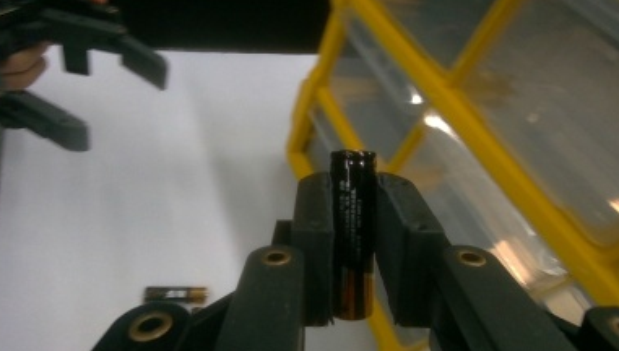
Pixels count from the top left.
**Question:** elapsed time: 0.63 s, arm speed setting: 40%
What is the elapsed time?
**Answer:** 0.63 s

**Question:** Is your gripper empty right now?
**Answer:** No, the gripper is holding something between its jaws.

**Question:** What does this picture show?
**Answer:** Your dark gripper is holding a black and copper-coloured battery above a white surface, with another battery lying below, a yellow-framed clear container on the right and part of another gripper at the upper left.

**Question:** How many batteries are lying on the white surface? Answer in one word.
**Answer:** One

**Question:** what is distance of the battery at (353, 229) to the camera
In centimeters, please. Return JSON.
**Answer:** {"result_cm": 9.4}

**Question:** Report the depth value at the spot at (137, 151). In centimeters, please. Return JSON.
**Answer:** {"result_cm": 38.2}

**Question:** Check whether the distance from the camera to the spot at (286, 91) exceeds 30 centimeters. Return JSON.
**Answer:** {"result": true}

